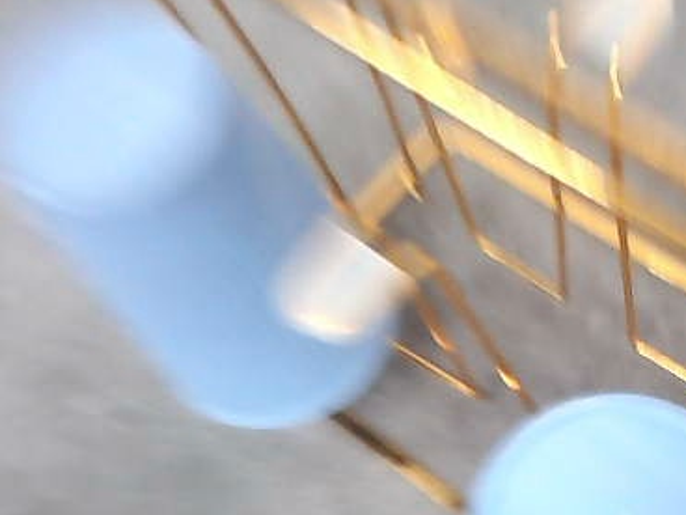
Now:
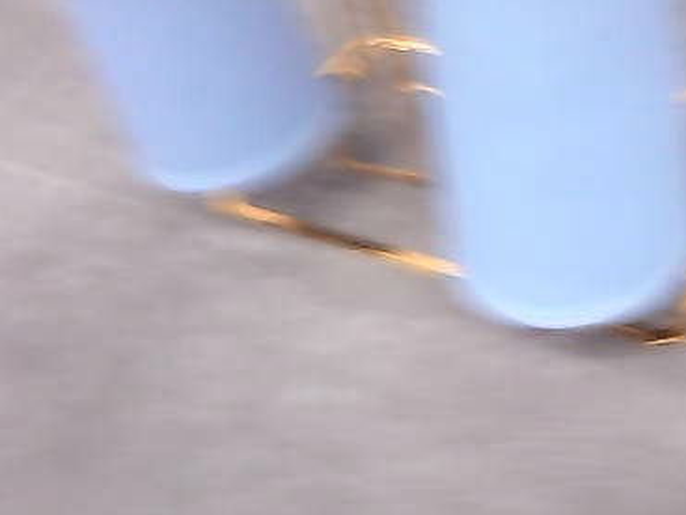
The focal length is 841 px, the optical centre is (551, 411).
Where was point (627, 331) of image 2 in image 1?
out of view
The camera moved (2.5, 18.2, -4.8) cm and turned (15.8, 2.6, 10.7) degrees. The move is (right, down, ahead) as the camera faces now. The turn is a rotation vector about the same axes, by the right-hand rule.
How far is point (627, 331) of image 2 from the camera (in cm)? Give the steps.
Match in image 1: out of view, so can't triangulate
Estimated depth ≈ 30.0 cm
